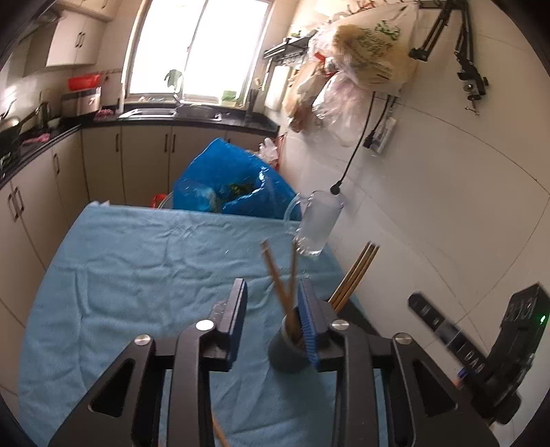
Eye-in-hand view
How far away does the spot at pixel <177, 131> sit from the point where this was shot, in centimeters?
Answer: 115.5
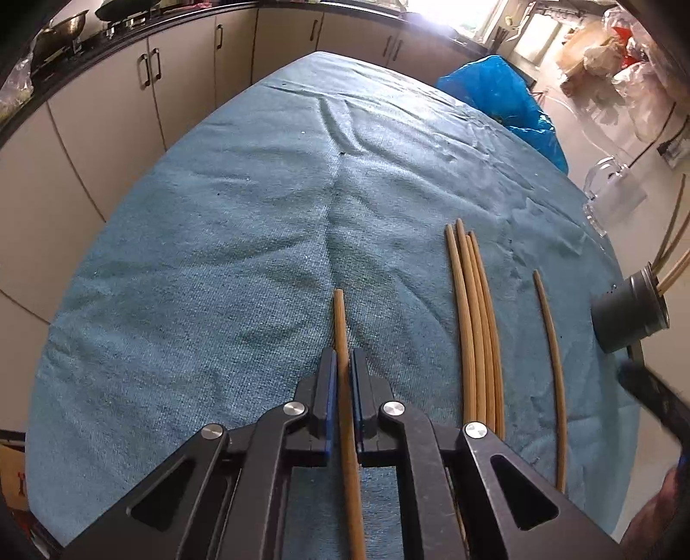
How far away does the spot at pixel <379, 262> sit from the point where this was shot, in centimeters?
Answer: 16.0
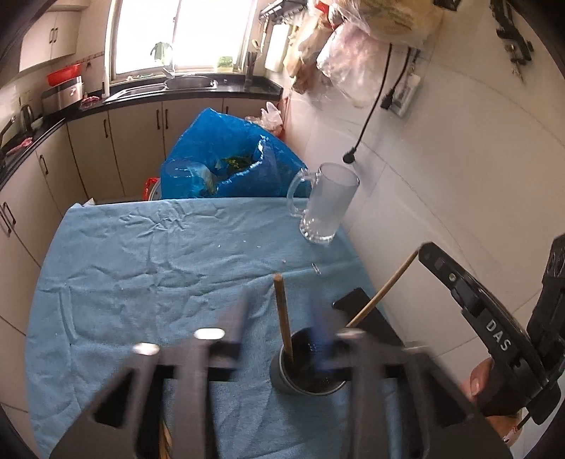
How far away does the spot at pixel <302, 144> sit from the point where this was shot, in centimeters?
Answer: 93.0
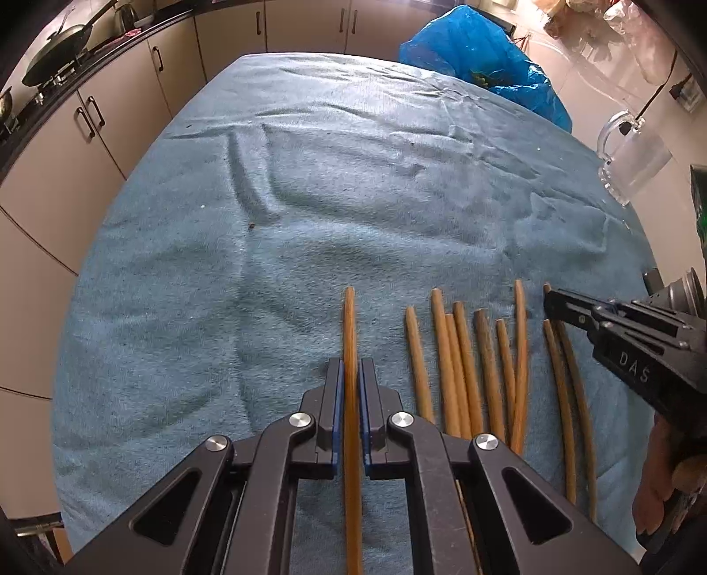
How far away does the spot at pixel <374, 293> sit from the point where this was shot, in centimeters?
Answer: 14.6
